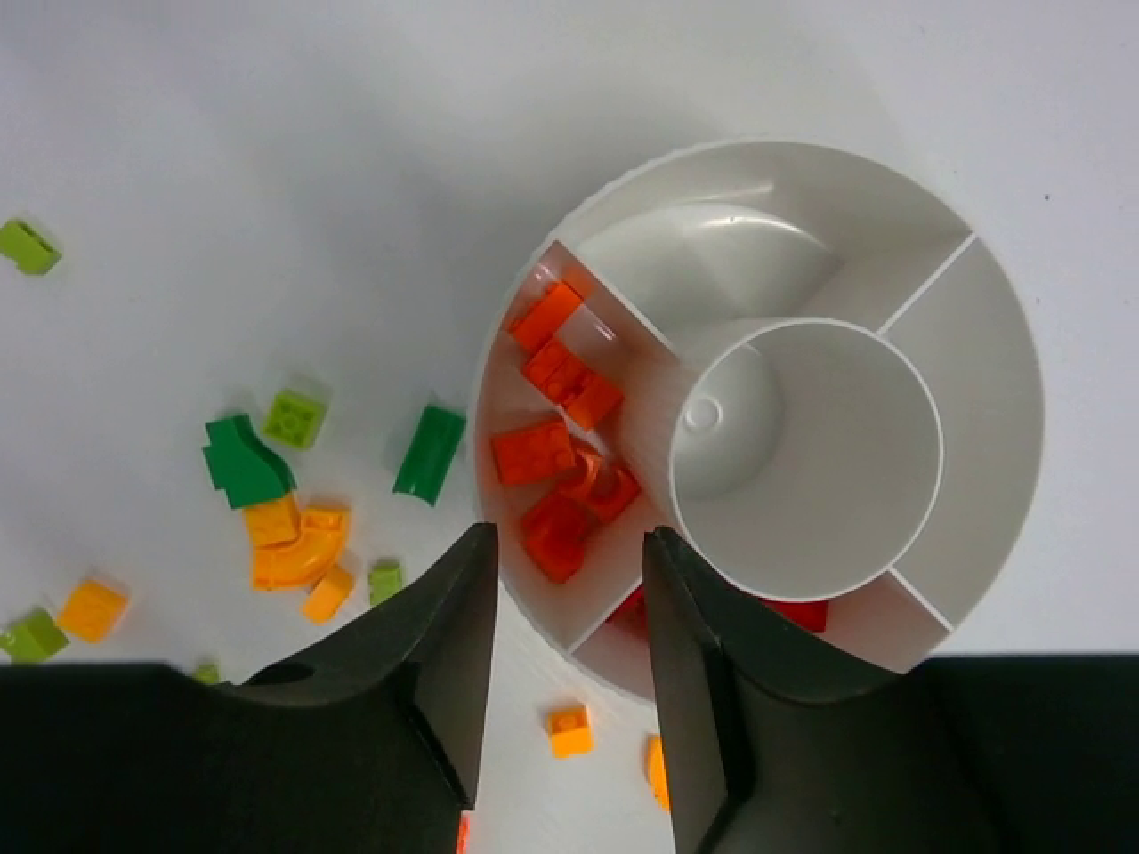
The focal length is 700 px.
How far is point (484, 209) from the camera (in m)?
0.249
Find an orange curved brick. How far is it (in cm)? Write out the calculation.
Pixel: (294, 564)
Opposite edges: (255, 588), (349, 515)
Span in the image = sqrt((349 - 255)**2 + (588 - 515)**2) = 119 px
Actual span ~ 4.3 cm
Distance = focal length * actual span / span in the image = 700 * 4.3 / 119 = 25.3 cm
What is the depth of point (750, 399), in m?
0.243
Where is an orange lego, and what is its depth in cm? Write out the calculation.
Pixel: (93, 609)
Opposite edges: (77, 636), (106, 587)
Span in the image = sqrt((106 - 77)**2 + (636 - 587)**2) = 57 px
Actual span ~ 1.9 cm
Distance = focal length * actual span / span in the image = 700 * 1.9 / 57 = 23.3 cm
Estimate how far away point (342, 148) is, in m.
0.242
